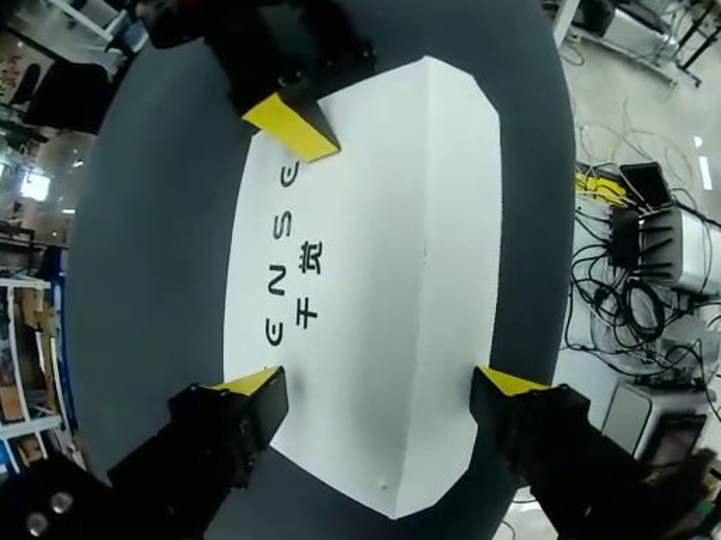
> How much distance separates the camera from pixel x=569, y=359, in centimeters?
71.4 cm
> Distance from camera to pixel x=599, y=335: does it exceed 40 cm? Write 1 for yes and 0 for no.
1
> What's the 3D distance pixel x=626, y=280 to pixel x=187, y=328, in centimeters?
109.8 cm
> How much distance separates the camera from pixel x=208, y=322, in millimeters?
233 mm
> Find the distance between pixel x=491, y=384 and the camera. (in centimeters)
9.0 cm
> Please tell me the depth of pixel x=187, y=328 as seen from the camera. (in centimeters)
24.0 cm
